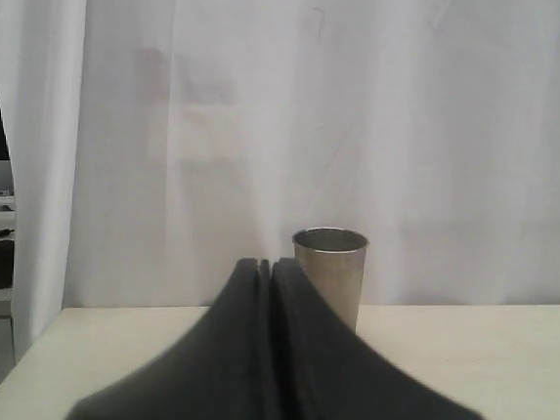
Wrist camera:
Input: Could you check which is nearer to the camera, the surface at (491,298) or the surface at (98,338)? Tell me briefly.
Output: The surface at (98,338) sits closer.
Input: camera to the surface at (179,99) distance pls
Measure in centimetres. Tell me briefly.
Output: Looks like 63.4 centimetres.
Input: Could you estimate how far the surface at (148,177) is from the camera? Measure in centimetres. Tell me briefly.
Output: Roughly 65.6 centimetres.
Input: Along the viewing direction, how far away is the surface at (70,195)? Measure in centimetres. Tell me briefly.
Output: 65.1 centimetres or so.
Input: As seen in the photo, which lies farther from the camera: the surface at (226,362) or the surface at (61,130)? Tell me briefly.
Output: the surface at (61,130)
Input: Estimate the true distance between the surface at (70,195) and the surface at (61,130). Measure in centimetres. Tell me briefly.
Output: Approximately 9.5 centimetres.
